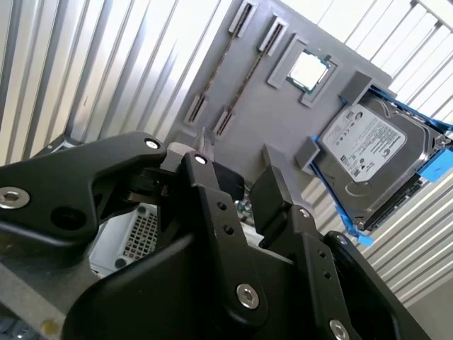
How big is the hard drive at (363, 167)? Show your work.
Actual size: about 10.0 cm
Edge pixels: (336, 197), (413, 115)
Size in the image = sqrt((413 - 336)^2 + (197 - 115)^2) = 112 px
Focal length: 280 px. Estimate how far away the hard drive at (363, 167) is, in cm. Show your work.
Distance from the camera = focal length * actual size / size in the image = 280 * 10.0 / 112 = 25.0 cm
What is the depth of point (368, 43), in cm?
31.3
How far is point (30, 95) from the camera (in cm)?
33.7
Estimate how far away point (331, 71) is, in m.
0.31
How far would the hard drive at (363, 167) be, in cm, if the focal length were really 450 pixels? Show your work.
Distance from the camera = focal length * actual size / size in the image = 450 * 10.0 / 112 = 40.2 cm
